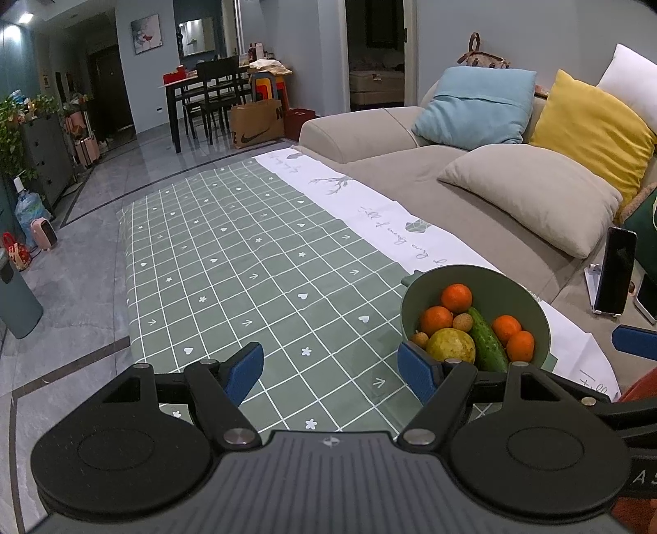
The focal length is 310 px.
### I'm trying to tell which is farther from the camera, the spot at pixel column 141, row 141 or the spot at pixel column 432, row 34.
spot at pixel column 141, row 141

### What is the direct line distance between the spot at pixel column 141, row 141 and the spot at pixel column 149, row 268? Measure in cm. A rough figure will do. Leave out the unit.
415

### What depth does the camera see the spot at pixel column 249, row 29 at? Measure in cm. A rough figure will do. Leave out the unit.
282

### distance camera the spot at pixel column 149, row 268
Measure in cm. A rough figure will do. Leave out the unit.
56

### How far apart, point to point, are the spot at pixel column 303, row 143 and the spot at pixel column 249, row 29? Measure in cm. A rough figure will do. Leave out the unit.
318

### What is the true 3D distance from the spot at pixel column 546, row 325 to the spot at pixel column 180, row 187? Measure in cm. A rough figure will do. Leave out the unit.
100

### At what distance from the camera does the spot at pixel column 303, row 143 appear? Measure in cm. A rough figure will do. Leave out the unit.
113

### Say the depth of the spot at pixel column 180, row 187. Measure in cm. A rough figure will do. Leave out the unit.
87

